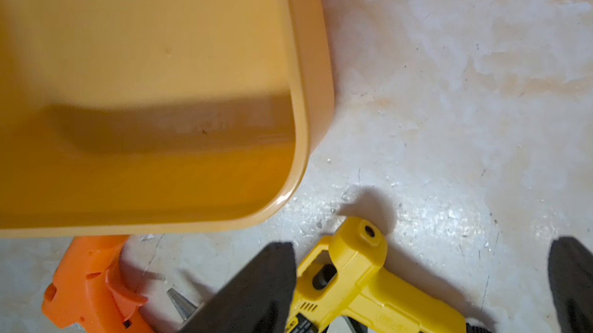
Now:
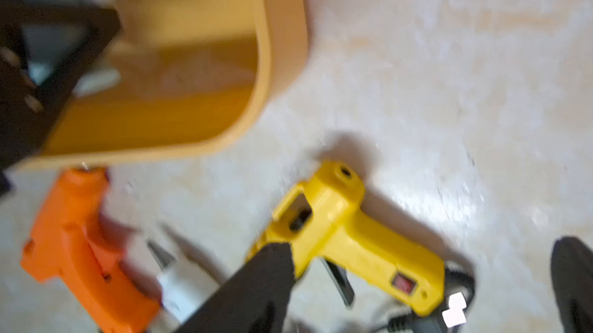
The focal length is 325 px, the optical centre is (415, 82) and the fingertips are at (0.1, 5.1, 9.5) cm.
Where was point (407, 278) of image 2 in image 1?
out of view
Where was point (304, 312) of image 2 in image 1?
out of view
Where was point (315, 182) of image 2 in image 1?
[339, 242]
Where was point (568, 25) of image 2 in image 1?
out of view
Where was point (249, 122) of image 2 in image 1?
[283, 197]
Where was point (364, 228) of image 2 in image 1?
[387, 288]
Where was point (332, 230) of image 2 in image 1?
[356, 290]
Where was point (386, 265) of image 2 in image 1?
[409, 324]
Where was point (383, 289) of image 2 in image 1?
out of view
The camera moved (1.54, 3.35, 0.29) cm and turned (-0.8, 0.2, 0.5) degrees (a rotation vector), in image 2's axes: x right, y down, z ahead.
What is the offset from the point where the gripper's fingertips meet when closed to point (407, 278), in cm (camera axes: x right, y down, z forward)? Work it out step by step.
In image 1: out of view, so can't triangulate
Depth by eye ≈ 20.9 cm
Right of the camera ≈ -0.5 cm
Down from the camera ≈ 11.8 cm
Offset = (right, down, depth) - fingertips = (-0.5, 11.8, 20.9) - (0.1, 5.1, 9.5) = (-0.6, 6.7, 11.4) cm
Is that point where the fingertips would close? no
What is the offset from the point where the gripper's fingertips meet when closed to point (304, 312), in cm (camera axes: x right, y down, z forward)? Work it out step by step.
In image 1: out of view, so can't triangulate
Depth by eye ≈ 25.2 cm
Right of the camera ≈ -8.7 cm
Down from the camera ≈ 16.7 cm
Offset = (right, down, depth) - fingertips = (-8.7, 16.7, 25.2) - (0.1, 5.1, 9.5) = (-8.8, 11.6, 15.7) cm
Is that point where the fingertips would close? no
